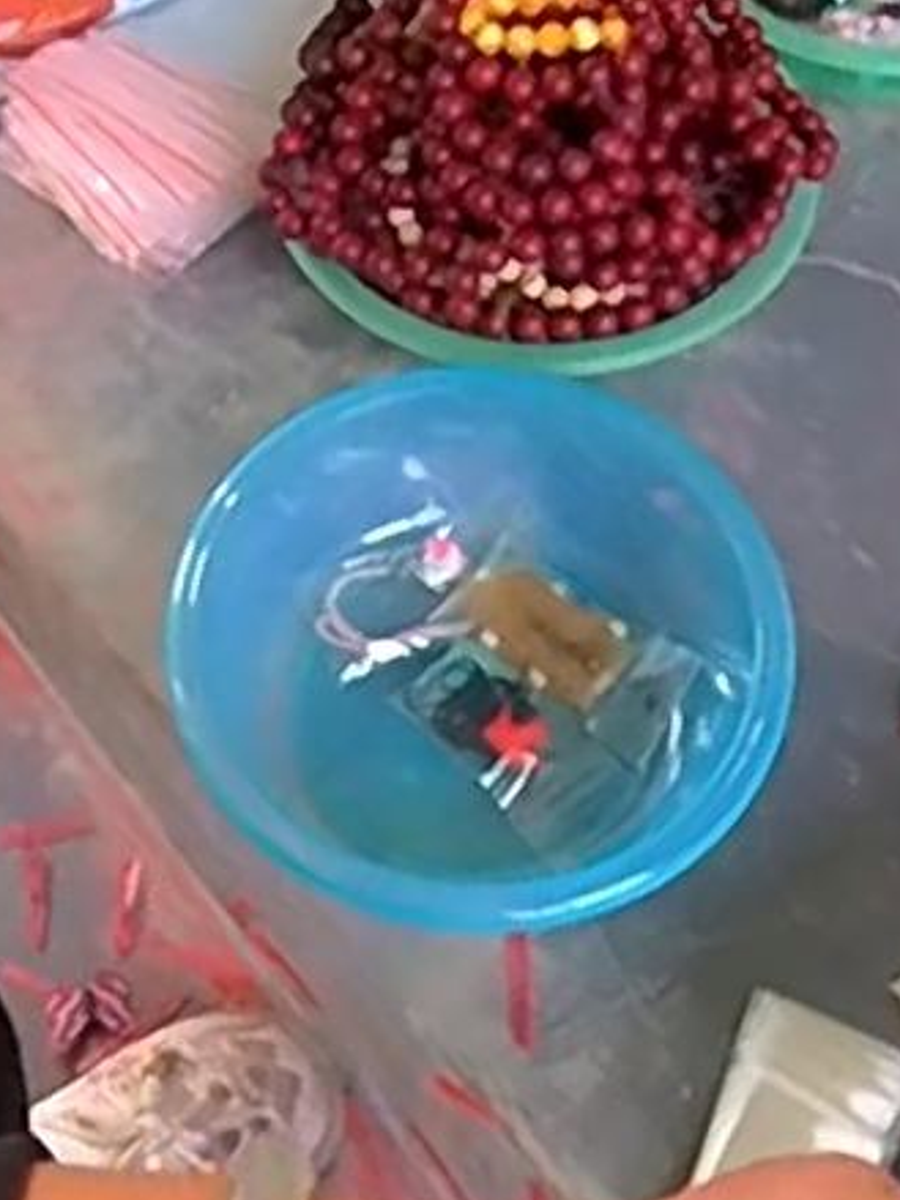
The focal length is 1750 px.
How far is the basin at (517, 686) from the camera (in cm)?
67.4
